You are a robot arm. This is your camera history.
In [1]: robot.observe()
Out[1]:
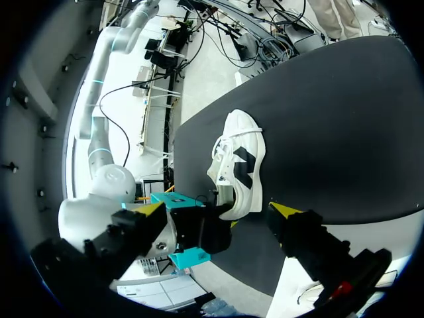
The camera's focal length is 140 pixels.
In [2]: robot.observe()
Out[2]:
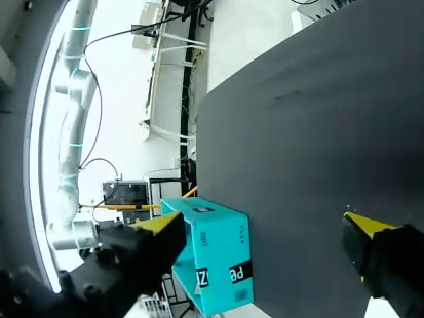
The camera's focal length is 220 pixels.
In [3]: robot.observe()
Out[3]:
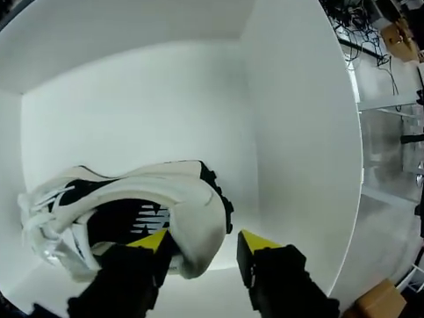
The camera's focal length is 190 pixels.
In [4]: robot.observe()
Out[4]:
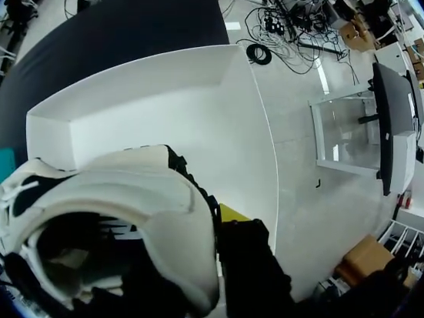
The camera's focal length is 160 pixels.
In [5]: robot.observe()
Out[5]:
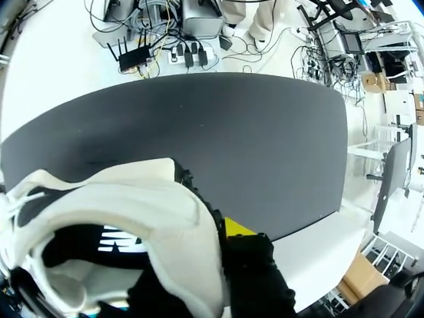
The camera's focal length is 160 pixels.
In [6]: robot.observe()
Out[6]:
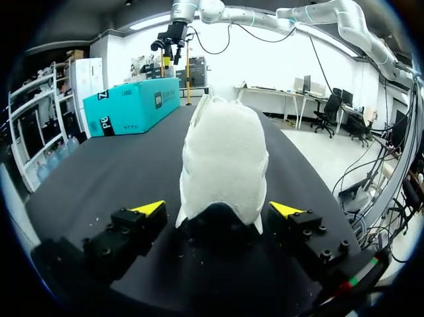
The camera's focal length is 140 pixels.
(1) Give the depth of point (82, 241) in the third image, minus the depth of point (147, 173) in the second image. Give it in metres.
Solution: -3.118
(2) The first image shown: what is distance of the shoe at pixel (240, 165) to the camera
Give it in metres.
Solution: 0.312
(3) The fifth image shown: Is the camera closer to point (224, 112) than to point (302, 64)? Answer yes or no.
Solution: Yes
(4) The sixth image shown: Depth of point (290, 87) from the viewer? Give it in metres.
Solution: 2.769
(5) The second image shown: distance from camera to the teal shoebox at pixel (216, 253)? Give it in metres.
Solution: 0.503
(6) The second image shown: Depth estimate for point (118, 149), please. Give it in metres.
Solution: 3.067
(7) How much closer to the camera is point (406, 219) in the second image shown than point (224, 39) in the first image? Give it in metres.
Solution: 1.516
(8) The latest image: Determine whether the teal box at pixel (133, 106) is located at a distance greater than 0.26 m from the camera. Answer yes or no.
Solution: Yes
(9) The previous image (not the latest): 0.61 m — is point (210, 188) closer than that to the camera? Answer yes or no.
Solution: Yes
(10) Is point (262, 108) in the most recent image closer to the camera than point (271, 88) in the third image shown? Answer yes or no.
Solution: No
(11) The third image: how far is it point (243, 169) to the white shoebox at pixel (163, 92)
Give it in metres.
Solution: 0.126
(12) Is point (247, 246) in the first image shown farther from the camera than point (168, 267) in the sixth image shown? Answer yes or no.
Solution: Yes
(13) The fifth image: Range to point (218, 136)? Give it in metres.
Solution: 0.295
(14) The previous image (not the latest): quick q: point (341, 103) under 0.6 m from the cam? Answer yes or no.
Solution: Yes
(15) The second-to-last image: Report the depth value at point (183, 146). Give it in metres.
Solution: 0.286
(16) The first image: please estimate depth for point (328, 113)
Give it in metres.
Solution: 0.207
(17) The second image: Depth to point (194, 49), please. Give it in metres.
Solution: 3.487
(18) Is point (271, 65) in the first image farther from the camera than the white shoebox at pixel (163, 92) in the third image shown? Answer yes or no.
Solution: Yes
